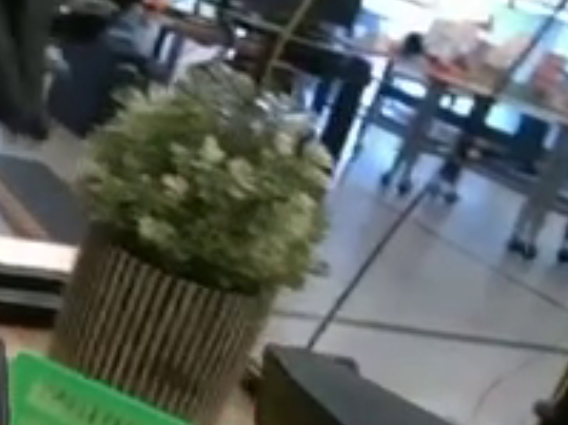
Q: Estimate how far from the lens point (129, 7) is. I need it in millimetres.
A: roughly 470 millimetres
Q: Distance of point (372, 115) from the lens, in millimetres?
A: roughly 4731 millimetres
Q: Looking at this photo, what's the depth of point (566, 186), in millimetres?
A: roughly 4609 millimetres
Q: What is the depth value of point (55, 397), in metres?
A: roughly 0.515 metres
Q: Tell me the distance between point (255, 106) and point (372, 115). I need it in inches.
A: roughly 164.6 inches
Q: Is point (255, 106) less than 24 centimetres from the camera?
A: no
